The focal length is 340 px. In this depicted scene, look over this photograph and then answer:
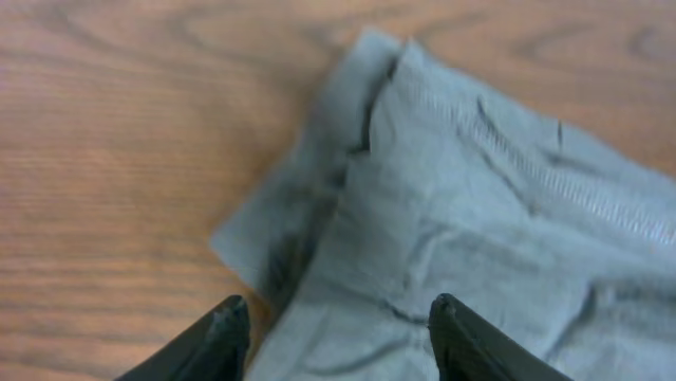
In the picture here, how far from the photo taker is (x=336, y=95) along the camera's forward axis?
0.27m

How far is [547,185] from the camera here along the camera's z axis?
281mm

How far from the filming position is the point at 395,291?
0.766 feet

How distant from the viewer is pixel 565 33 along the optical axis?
0.34 meters

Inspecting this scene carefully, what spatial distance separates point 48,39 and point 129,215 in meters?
0.15

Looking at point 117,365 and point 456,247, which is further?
point 456,247

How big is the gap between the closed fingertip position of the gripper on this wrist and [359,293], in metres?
0.14

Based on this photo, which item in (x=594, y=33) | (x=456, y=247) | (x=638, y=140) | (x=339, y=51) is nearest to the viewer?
(x=456, y=247)

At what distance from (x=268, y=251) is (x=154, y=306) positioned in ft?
0.24

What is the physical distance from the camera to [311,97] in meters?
0.27

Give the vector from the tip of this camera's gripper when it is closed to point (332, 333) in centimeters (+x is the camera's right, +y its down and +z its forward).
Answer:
(-0.4, 5.7, 12.3)

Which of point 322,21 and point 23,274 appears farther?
point 322,21

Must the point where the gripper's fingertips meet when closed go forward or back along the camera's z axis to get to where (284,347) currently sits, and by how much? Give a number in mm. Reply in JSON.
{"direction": "forward", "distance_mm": 116}

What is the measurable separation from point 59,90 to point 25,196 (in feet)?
0.25

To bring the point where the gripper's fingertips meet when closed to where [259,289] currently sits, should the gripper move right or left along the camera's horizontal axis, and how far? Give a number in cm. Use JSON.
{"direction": "left", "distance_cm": 5.1}

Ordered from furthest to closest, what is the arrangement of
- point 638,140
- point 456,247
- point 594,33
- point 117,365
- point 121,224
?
point 594,33
point 638,140
point 456,247
point 121,224
point 117,365

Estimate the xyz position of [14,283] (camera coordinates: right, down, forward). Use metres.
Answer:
(-0.188, 0.053, 0.196)

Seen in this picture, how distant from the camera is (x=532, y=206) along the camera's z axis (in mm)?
273

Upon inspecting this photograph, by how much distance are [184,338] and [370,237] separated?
182mm

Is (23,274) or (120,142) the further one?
(120,142)

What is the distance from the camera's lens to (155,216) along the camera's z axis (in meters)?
0.22

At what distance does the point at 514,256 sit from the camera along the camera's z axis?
10.12 inches

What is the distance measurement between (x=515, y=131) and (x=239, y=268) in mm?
248

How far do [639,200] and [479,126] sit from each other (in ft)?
0.51

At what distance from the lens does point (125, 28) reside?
25.6cm

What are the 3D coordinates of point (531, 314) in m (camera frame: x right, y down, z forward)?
(0.138, 0.089, 0.246)

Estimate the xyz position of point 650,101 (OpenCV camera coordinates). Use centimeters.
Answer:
(30.3, -8.8, 33.2)
